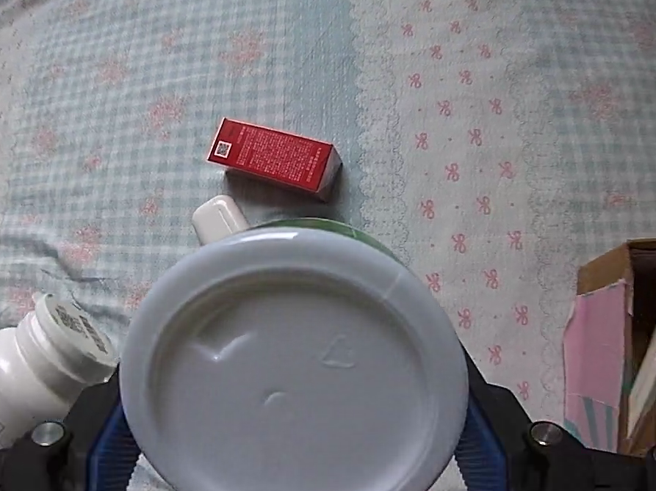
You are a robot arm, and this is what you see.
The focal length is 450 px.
- Jaw opening for the small red carton?
- Approx. 0.043 meters.
- Calculate the distance from the white bottle at pixel column 29, row 373 to the small red carton at pixel column 270, row 154.
- Approx. 0.271 meters.
- Depth comparison between the white bottle at pixel column 29, row 373 and the small red carton: which is farther?
- The small red carton.
